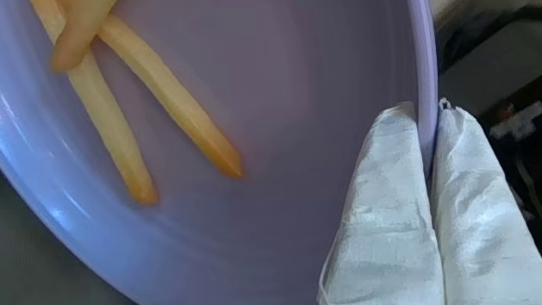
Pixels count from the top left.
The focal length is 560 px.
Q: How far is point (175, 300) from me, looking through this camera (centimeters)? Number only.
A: 21.0
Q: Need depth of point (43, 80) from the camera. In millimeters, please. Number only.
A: 224
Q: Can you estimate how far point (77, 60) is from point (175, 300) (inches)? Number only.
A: 3.6
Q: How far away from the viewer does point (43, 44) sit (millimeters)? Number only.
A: 219
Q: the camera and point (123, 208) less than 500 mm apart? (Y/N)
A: Y.
